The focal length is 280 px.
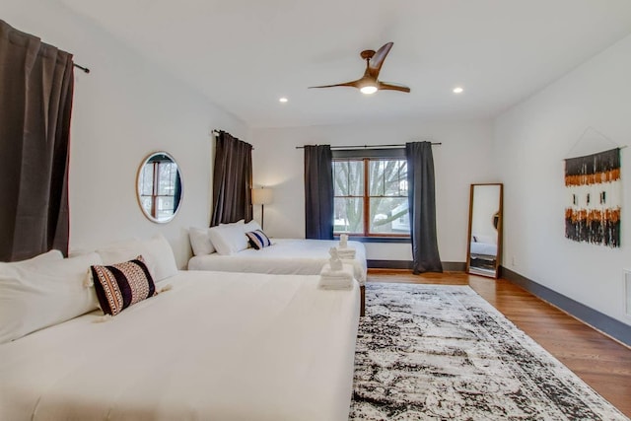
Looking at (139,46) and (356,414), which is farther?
(139,46)

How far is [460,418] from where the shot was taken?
158 cm

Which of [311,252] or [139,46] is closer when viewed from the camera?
[139,46]

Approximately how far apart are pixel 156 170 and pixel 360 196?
11.3ft

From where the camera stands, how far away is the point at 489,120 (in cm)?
486

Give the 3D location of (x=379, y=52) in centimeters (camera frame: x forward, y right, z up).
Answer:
(230, 51, 128)

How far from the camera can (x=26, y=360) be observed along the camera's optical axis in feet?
3.89

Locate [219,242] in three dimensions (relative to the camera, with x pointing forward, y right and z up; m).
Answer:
(3.43, -1.16, -0.38)

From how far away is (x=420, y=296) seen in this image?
11.8 feet

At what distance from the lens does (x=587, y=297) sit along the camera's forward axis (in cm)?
287

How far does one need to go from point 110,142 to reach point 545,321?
14.6ft

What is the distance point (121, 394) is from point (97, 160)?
201cm

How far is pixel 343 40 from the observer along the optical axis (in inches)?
97.6

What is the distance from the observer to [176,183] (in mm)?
3291

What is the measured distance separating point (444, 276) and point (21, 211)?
4.97 meters

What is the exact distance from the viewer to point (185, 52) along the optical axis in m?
2.69

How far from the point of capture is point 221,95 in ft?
12.3

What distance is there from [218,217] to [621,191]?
4.40 m

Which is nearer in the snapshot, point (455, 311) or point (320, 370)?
point (320, 370)

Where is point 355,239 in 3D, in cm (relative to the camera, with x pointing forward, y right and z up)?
(525, 74, -53)

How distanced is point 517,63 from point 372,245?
330 centimetres

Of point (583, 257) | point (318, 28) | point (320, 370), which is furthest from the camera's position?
point (583, 257)

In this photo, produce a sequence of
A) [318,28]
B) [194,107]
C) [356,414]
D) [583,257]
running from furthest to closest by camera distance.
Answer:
[194,107] > [583,257] > [318,28] > [356,414]
